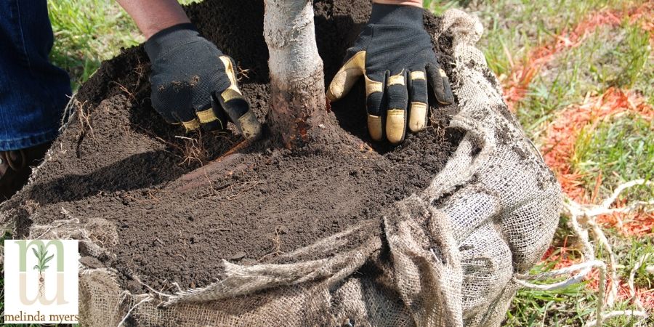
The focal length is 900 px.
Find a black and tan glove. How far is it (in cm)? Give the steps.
Location: (196, 83)
Opposite edges: (152, 36), (248, 138)
Size in pixels = √((248 - 152)² + (138 - 36)²) = 140 px
Actual size ≈ 20.7 cm
Depth = focal length × actual size / size in pixels = 900 × 20.7 / 140 = 133.1 cm
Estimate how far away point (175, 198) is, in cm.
129.5
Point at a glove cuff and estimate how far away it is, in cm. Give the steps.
Location: (170, 39)
Opposite edges: (145, 50), (195, 28)
Size in pixels = √((195 - 145)² + (50 - 28)²) = 55 px
Actual size ≈ 8.2 cm
Depth = focal length × actual size / size in pixels = 900 × 8.2 / 55 = 134.2 cm
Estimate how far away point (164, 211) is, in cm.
126.5
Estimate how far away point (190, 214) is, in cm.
125.4
